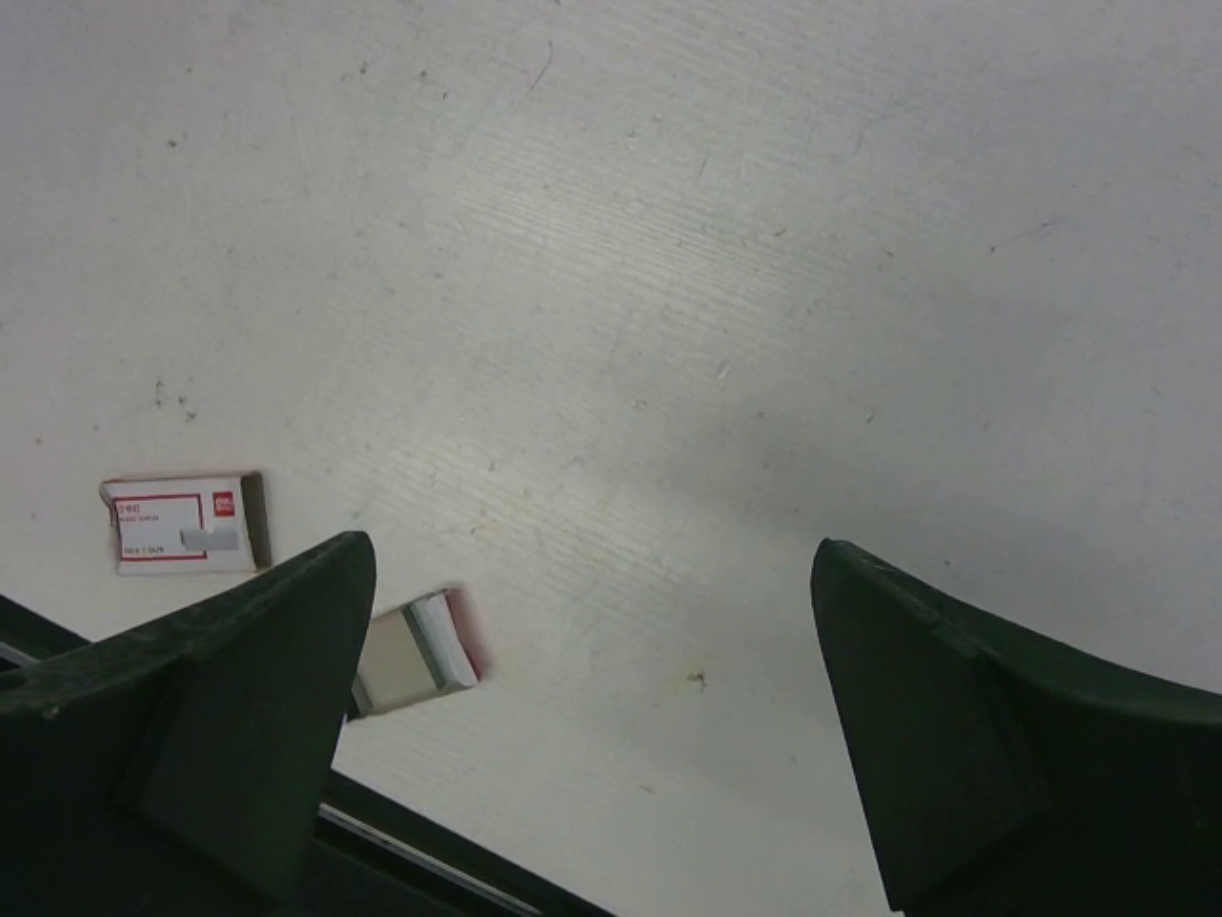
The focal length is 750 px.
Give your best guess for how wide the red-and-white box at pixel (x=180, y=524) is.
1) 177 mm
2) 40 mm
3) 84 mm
2

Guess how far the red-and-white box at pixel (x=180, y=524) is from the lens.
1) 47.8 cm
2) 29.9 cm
2

